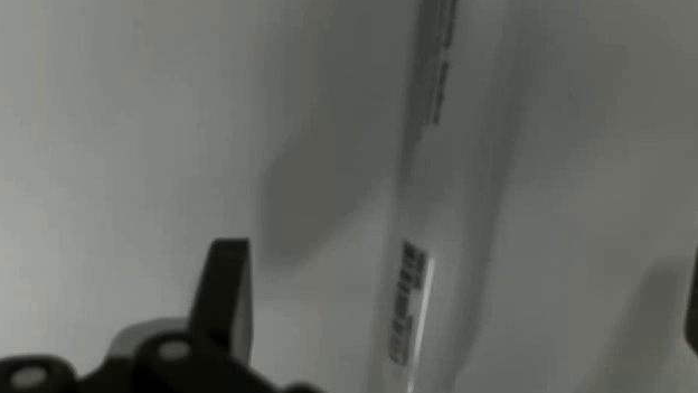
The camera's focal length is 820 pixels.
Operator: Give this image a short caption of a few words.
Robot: Pale labelled tube near a gripper
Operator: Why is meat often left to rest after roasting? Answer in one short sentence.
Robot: Resting helps the meat hold on to its juices when it is cut.
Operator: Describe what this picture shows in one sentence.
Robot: A blurry, grey-toned close-up shows a long, pale, tube-like object with a barcode label lying on a plain light surface, with dark gripper parts at the edges.
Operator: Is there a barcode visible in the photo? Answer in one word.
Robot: Yes
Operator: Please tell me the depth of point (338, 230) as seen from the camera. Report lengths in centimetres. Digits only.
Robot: 17.0
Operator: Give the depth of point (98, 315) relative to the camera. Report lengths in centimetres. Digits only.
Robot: 17.5
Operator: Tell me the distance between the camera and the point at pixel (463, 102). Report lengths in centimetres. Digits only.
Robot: 14.7
